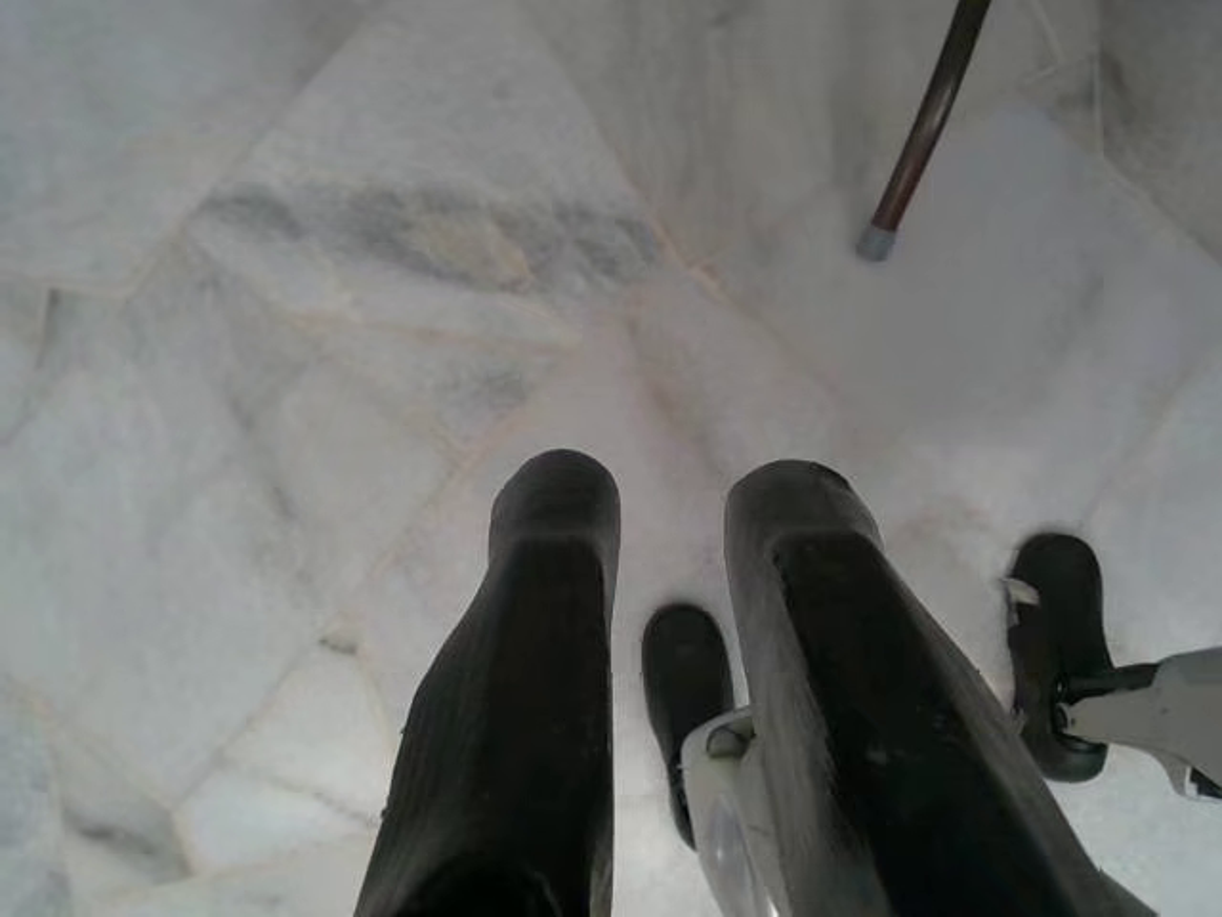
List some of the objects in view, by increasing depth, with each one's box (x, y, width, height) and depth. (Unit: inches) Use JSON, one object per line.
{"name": "black caster wheel", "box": [1008, 533, 105, 250], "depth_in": 22.7}
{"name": "black caster wheel", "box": [642, 604, 91, 242], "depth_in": 23.3}

